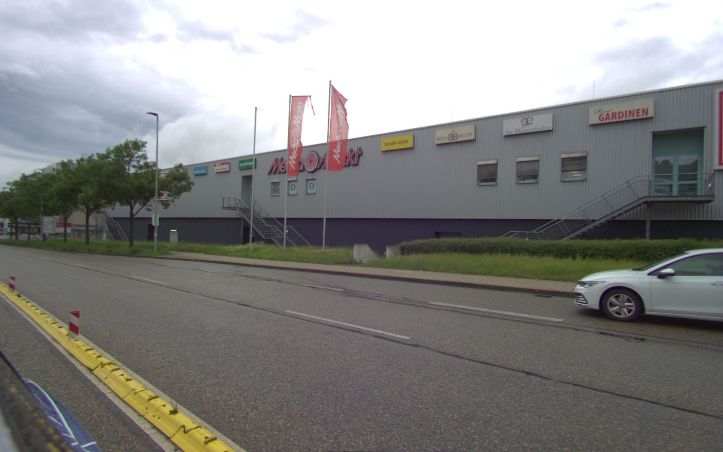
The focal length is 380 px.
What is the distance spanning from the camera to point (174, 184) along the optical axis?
105 feet

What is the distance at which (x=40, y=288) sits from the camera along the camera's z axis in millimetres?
10310

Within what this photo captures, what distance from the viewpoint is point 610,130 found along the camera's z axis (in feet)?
71.9

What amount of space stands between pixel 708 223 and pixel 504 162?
10937 millimetres

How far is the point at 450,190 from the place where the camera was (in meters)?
27.8

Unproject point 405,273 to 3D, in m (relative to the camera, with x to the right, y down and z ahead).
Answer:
(2.04, 1.95, 15.49)

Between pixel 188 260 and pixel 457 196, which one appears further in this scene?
pixel 457 196

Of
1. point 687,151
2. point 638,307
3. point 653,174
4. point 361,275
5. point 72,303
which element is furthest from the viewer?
point 687,151

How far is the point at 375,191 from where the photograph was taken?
31.9 m

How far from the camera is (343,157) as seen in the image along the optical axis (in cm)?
2104

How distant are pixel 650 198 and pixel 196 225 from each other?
156ft

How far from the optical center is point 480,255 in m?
17.2

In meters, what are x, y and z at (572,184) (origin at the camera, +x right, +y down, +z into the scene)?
(13.24, -2.40, 23.02)

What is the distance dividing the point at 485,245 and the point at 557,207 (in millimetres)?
8507

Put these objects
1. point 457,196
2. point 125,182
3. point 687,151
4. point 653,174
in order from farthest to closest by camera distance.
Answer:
point 125,182 > point 457,196 > point 687,151 > point 653,174

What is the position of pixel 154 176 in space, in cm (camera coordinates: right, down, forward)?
(-1675, -389, 3131)

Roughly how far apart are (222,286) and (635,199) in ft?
72.7

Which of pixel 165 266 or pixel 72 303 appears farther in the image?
pixel 165 266

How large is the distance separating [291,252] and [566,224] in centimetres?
1603

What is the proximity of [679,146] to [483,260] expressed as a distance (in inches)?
571

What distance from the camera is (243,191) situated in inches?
1725

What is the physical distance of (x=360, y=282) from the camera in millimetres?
13378
